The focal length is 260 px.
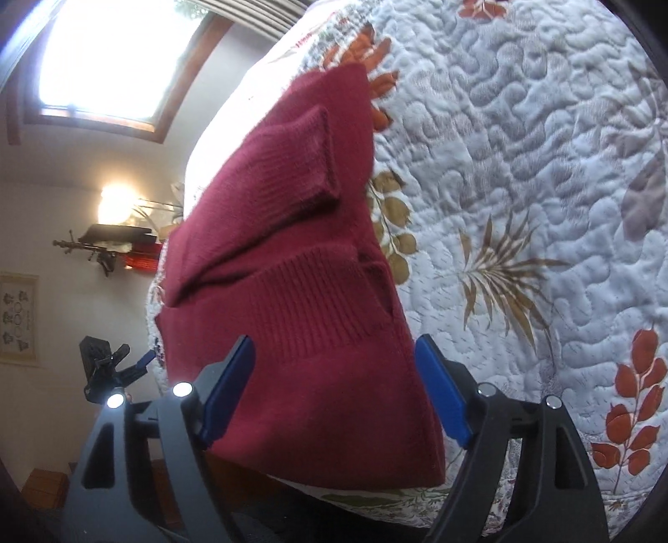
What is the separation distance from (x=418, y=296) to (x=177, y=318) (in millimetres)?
299

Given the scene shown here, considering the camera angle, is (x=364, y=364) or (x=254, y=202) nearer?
(x=364, y=364)

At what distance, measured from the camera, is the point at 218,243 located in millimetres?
221

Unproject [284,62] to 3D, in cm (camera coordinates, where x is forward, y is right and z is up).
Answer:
(64.7, -17.5, 73.0)

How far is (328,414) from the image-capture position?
162 millimetres

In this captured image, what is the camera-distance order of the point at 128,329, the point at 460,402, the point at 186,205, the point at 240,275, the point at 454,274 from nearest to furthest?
the point at 460,402 < the point at 454,274 < the point at 240,275 < the point at 186,205 < the point at 128,329

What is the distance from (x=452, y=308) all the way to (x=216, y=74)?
2.08 m

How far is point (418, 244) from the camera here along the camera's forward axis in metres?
0.19

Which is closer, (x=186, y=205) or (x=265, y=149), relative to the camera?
(x=265, y=149)

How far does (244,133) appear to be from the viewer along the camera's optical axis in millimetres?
775

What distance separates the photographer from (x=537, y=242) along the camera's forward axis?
13.0 centimetres

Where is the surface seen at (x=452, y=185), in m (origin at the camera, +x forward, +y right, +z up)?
(0.173, 0.089, 0.067)

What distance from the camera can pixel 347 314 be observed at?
0.581 ft

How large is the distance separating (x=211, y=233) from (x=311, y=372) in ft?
0.53

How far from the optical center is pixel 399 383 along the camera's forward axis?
163mm

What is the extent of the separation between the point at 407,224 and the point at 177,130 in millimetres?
2390

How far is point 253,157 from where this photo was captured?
0.20m

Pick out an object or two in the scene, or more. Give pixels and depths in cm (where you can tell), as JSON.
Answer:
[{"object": "ribbed cuff", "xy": [322, 159], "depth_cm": 17.2}, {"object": "shelf", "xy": [117, 238], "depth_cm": 166.2}, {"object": "wall lamp", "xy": [115, 203]}, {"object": "bedspread", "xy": [522, 167], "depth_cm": 12.8}]
